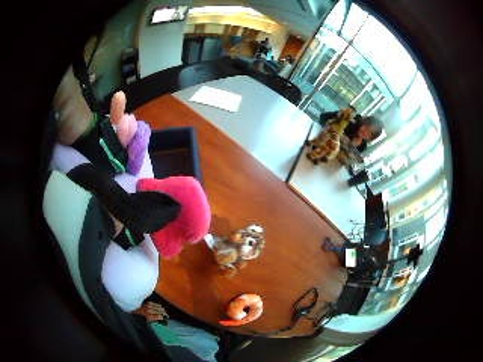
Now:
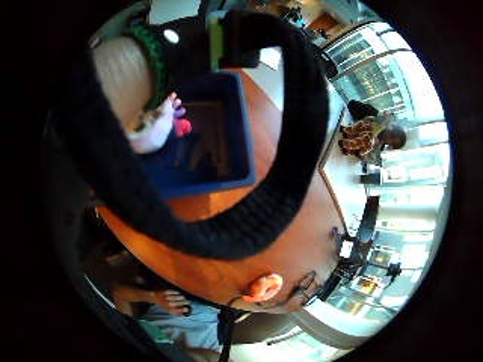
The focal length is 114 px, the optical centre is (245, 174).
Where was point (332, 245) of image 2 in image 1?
[330, 256]
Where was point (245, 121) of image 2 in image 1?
[195, 160]
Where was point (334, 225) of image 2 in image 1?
[324, 236]
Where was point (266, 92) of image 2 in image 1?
[228, 135]
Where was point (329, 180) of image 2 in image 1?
[303, 194]
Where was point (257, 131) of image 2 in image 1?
[219, 166]
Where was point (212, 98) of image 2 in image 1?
[182, 148]
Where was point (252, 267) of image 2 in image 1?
[229, 285]
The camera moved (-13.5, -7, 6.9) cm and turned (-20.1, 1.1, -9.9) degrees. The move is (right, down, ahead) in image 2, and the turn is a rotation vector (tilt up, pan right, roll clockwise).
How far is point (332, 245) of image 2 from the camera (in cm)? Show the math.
In image 1: (330, 256)
Lens distortion: too large to triangulate
Depth ~ 48.5 cm
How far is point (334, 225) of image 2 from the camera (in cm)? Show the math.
In image 1: (324, 236)
Lens distortion: too large to triangulate
Depth ~ 49.1 cm
